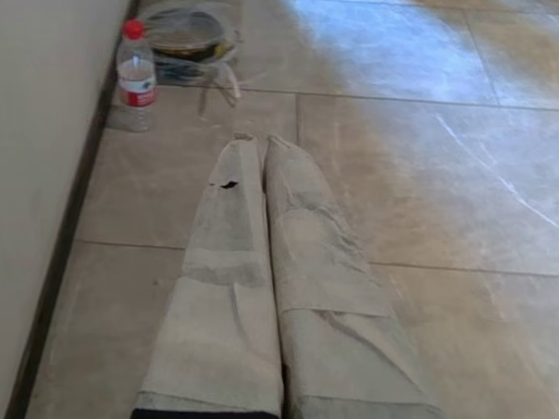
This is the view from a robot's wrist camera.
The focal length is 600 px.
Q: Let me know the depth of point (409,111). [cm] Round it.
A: about 122 centimetres
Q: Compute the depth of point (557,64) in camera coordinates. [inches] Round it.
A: about 54 inches
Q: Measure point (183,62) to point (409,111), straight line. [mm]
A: about 456 millimetres
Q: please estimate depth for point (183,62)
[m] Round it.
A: about 1.17 metres
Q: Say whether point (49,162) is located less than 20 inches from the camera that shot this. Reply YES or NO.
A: NO
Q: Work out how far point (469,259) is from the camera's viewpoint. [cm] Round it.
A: about 99 centimetres
